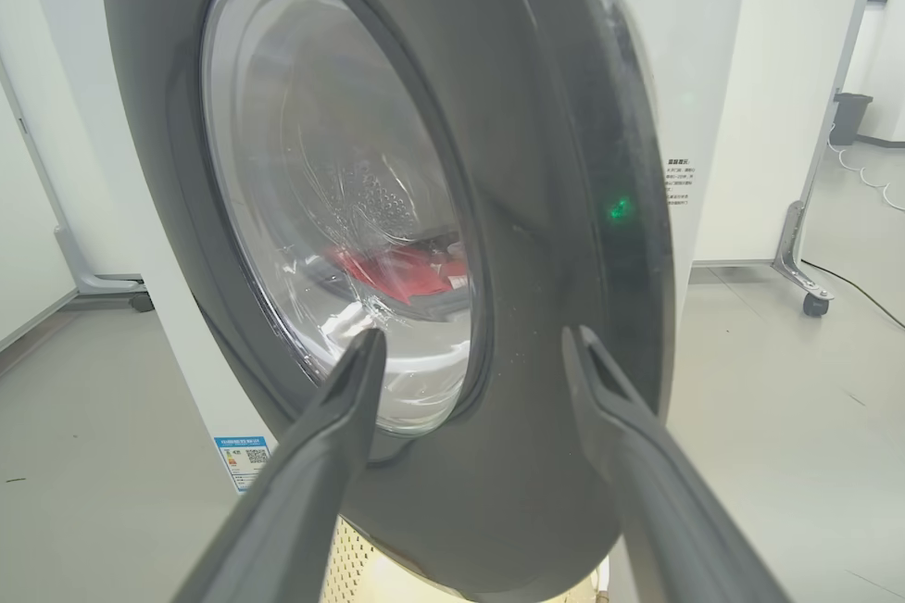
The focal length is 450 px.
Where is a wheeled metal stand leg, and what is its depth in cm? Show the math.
Position in the image: (818, 298)
Edges: (784, 221), (813, 316)
Size in pixels = √((813 − 784)² + (316 − 221)²) = 99 px
Physical size ≈ 22.7 cm
Distance from the camera = focal length × physical size / size in pixels = 450 × 22.7 / 99 = 103.2 cm
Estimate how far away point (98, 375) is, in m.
0.85
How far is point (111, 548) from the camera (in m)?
0.54
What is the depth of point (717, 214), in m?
1.03
